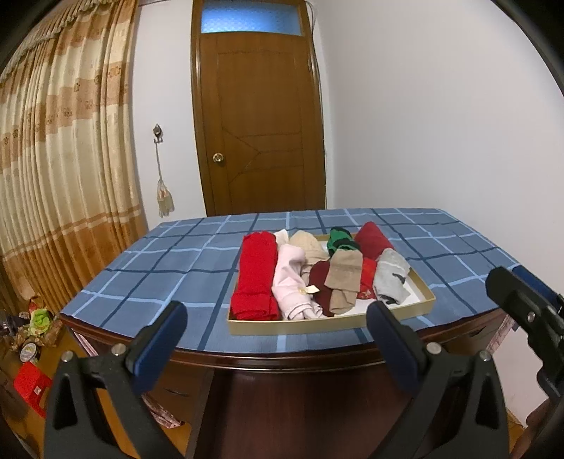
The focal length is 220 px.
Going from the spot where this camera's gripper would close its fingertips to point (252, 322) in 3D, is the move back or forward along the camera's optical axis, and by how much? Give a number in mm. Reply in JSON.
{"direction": "forward", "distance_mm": 135}

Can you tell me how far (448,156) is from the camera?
0.569 meters

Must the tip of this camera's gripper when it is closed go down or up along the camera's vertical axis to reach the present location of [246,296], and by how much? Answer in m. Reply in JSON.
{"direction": "down", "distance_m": 0.038}

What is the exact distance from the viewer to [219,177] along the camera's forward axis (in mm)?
1411

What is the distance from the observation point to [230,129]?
1.269 m

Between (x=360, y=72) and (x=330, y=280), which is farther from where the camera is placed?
(x=360, y=72)

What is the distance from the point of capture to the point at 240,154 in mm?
1370

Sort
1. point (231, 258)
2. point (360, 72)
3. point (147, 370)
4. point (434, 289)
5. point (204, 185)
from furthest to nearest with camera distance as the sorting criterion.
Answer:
point (204, 185), point (360, 72), point (231, 258), point (434, 289), point (147, 370)

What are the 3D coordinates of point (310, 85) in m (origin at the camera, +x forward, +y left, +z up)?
(1.196, -0.235, 1.081)

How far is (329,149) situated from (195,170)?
0.987 meters

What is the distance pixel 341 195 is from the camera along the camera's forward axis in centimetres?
154.8

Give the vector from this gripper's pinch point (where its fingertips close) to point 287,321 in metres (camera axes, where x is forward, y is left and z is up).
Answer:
(0.132, -0.014, -0.064)

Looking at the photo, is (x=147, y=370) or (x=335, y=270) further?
(x=335, y=270)

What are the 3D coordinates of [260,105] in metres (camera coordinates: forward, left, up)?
(1.226, 0.106, 0.909)

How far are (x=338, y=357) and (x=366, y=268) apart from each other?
0.146 meters

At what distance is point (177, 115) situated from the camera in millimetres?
1129

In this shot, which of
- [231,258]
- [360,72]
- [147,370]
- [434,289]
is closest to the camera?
[147,370]

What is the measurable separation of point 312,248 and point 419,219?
1.609 ft

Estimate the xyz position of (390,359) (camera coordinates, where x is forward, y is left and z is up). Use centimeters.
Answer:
(7.4, -4.9, -5.0)

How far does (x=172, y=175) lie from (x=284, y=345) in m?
1.402

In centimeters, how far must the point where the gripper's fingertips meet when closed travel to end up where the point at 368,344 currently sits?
18.7

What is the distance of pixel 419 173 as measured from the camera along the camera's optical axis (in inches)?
29.77

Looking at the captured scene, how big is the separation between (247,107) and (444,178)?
1209 millimetres

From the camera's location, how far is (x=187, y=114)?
1142mm

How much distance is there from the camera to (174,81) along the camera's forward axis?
1.008 meters

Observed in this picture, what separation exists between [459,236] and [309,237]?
1.626 ft
